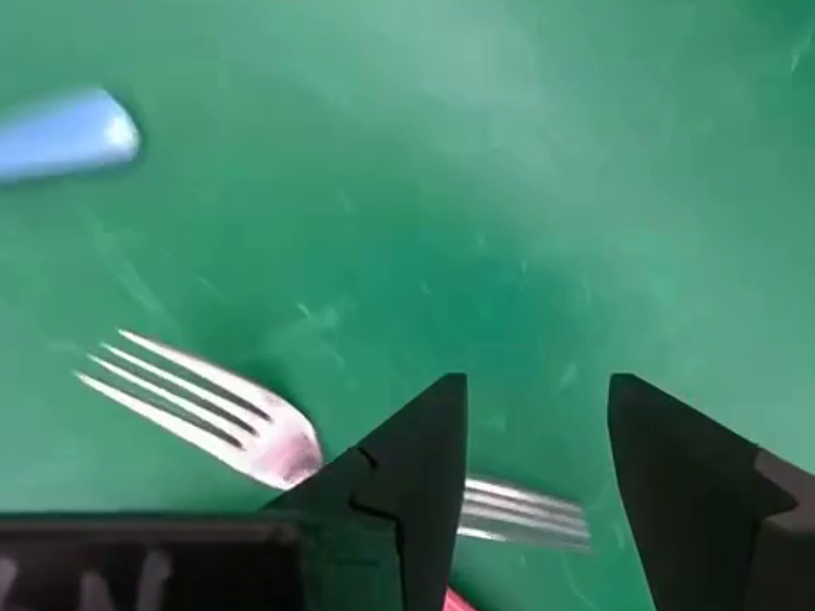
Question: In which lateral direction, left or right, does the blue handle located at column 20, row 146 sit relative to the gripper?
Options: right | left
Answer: left

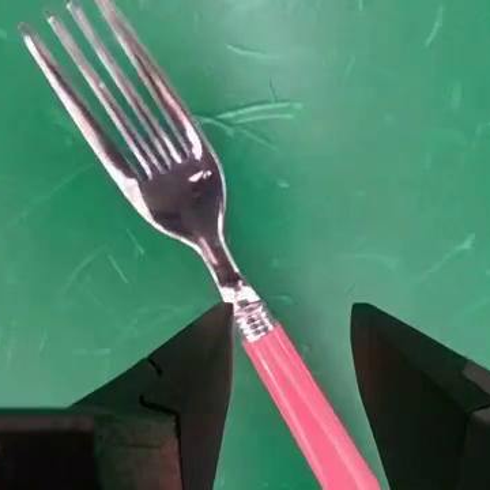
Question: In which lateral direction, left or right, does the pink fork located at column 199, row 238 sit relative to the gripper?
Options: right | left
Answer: left

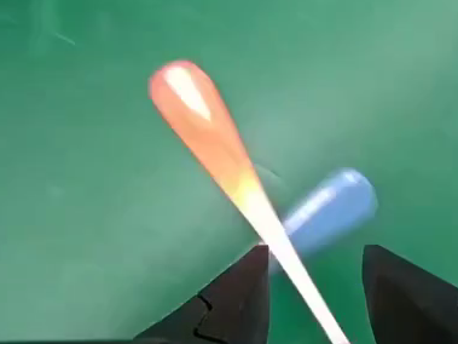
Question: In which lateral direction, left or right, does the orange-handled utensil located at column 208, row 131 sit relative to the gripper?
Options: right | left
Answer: left

